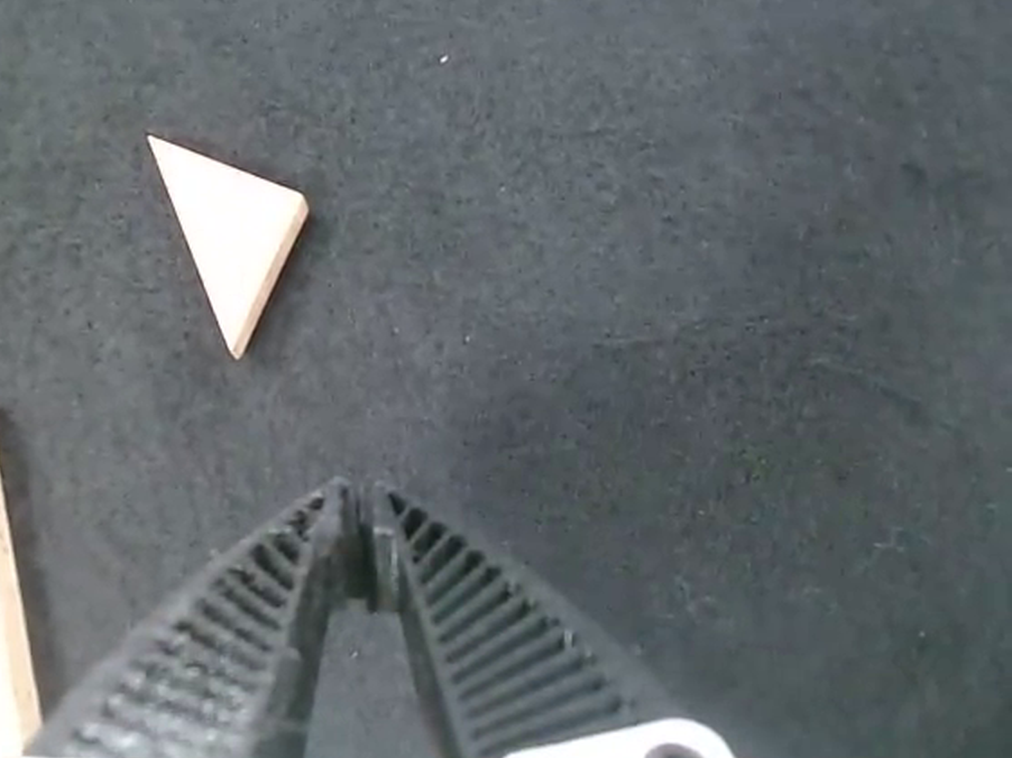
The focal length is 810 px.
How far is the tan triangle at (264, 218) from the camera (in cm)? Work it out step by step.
Real size ≈ 2.5 cm
Endpoints: (190, 248), (308, 202)
Size in pixels = √((308 - 190)² + (248 - 202)²) = 127 px
Depth = focal length · real size / size in pixels = 810 · 2.5 / 127 = 15.9 cm
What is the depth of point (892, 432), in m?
0.160
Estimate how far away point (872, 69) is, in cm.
17.0
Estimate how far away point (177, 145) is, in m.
0.175
